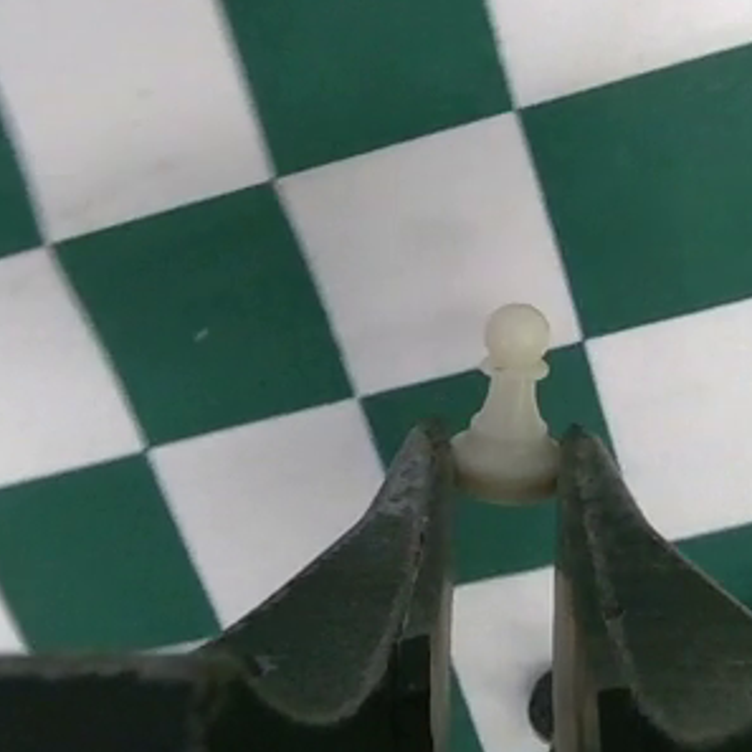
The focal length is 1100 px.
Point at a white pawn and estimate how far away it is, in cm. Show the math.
Pixel: (505, 449)
Endpoints: (494, 313), (509, 503)
Size in the image = sqrt((509 - 494)^2 + (503 - 313)^2) = 191 px
Actual size ≈ 2.4 cm
Depth = focal length * actual size / size in the image = 1100 * 2.4 / 191 = 13.8 cm
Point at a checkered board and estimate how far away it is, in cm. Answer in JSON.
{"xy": [56, 62], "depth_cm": 15.9}
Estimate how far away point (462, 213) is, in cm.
16.3
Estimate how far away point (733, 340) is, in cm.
16.7
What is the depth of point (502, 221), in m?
0.163
